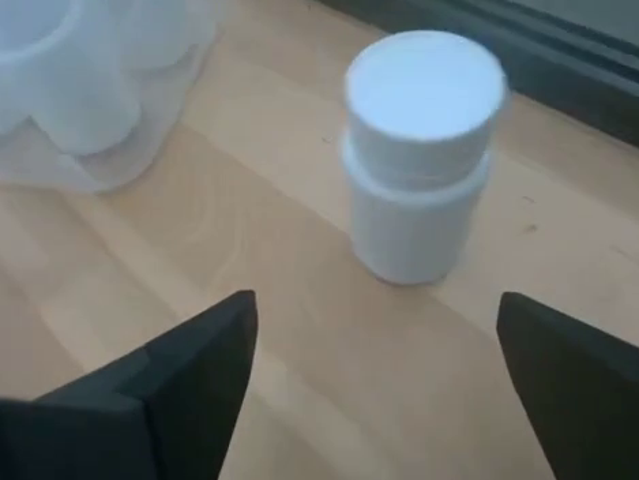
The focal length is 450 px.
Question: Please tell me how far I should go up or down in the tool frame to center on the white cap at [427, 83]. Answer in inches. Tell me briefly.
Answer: Go 2.2 in up.

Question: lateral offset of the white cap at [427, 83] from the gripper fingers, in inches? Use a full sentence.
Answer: Relative to the jaws, the side-to-side position of the white cap at [427, 83] is 0.4 in to the right.

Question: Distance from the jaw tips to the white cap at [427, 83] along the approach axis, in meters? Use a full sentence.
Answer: The gripper's remaining advance to be level with the white cap at [427, 83] is 0.019 m.

